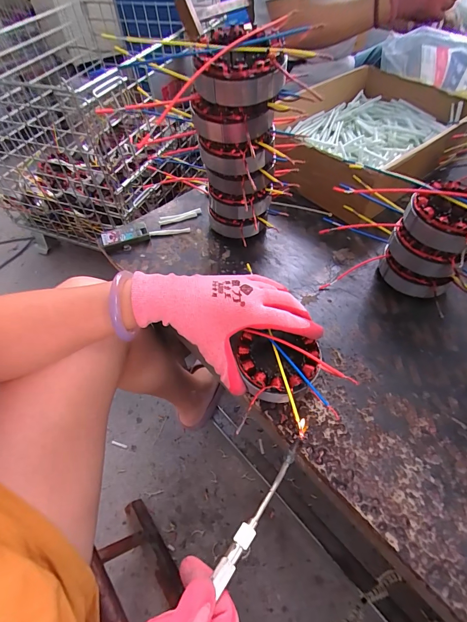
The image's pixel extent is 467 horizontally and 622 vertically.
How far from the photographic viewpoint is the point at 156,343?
463mm

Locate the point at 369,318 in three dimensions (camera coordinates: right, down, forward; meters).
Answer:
(0.167, 0.009, 0.389)

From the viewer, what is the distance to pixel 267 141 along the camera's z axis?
1.150ft

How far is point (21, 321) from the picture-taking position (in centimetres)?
28.7

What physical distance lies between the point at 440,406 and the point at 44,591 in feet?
1.325

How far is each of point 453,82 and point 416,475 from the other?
26.24 inches

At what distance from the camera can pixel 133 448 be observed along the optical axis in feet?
2.760

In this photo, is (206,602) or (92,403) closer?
(206,602)

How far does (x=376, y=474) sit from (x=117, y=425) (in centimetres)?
76.2

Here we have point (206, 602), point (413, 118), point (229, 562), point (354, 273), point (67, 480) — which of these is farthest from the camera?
point (413, 118)

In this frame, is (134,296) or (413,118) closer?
(134,296)

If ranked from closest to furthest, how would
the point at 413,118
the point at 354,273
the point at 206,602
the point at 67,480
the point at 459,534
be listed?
the point at 206,602 → the point at 459,534 → the point at 67,480 → the point at 354,273 → the point at 413,118

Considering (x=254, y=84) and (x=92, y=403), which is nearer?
(x=254, y=84)

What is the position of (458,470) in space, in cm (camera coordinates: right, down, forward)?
(20.4, 14.5, 28.8)

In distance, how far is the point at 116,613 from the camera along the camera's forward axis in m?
0.359

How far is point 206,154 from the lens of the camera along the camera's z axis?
354 mm

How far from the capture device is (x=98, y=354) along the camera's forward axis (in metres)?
0.348

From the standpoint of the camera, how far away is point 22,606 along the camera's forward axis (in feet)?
0.848

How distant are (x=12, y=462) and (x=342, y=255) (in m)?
0.464

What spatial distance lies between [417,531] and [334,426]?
0.100 m

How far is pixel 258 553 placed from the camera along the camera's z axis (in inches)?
27.37

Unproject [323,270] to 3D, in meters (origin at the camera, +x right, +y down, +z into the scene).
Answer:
(0.123, -0.055, 0.433)

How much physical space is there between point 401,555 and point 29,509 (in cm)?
34.9
